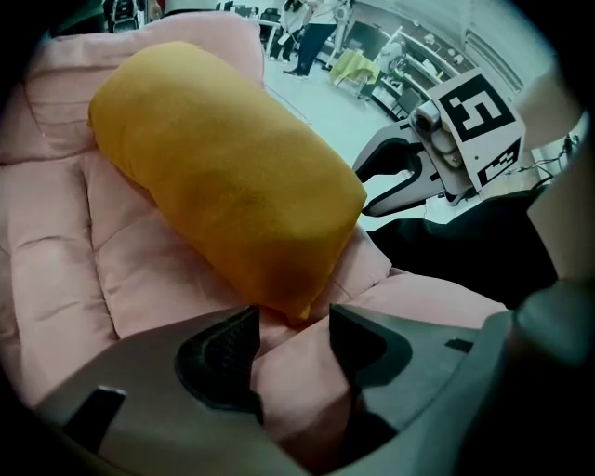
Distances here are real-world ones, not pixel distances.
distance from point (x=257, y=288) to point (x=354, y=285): 10.6 cm
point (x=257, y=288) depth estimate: 11.3 cm
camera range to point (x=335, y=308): 8.8 cm
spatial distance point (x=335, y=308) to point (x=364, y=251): 10.6 cm
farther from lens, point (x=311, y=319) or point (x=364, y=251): Point (x=364, y=251)
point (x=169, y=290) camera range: 11.8 cm
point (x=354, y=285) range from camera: 14.9 cm
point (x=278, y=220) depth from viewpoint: 10.2 cm
